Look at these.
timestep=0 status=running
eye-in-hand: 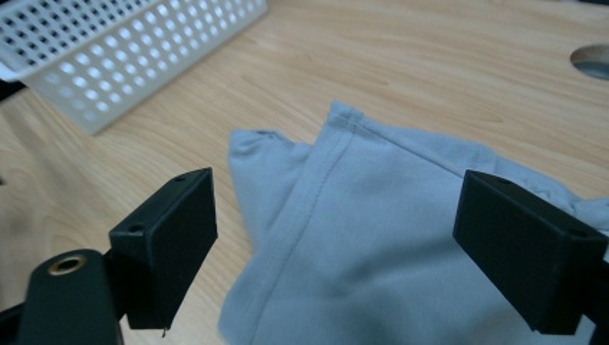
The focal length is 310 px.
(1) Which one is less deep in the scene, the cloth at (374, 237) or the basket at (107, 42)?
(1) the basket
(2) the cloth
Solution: 2
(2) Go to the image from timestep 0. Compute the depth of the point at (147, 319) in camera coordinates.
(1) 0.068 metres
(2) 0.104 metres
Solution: 1
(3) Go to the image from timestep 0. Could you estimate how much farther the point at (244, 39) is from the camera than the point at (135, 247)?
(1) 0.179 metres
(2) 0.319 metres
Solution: 2
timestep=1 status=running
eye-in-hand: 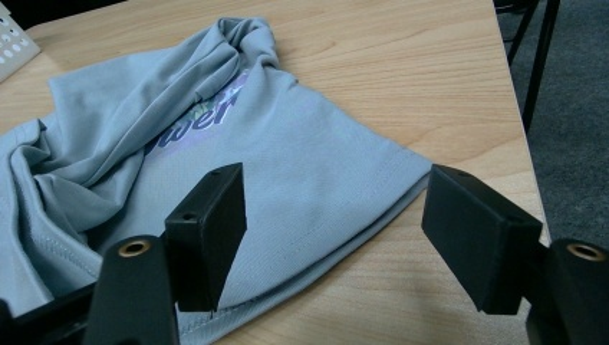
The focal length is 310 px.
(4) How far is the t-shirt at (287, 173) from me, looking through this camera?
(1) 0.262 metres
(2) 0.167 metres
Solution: 2
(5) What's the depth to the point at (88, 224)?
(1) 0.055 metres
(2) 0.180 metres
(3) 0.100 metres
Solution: 2
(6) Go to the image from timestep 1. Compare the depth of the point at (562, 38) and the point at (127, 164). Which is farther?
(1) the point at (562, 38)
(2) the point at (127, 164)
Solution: 1
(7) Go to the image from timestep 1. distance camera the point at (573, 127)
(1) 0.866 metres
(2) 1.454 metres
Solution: 1
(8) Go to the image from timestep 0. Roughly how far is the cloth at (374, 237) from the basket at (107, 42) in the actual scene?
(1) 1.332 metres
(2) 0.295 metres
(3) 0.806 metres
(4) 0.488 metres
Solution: 2
